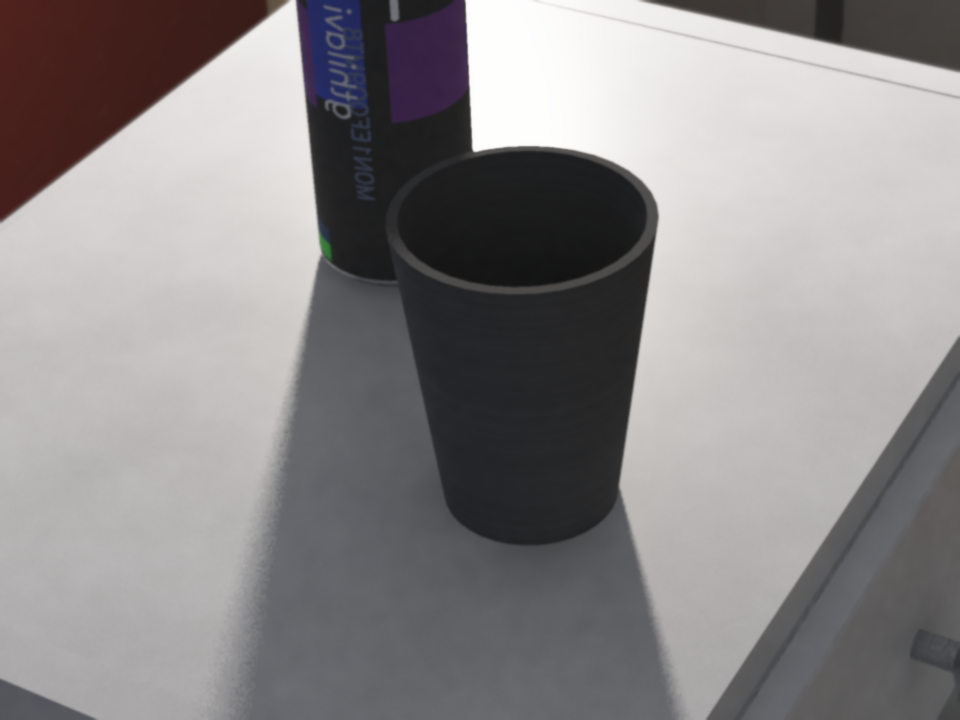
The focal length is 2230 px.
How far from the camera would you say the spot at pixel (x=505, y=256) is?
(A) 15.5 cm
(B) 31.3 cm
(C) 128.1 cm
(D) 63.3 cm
D
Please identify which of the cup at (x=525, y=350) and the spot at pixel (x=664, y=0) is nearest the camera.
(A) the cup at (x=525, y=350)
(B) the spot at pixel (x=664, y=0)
A
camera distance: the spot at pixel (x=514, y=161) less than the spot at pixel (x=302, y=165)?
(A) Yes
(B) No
A
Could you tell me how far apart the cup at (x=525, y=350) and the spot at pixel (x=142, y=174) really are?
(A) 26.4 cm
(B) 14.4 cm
A
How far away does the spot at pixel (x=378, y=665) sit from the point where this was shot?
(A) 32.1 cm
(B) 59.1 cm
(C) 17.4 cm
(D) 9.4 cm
B
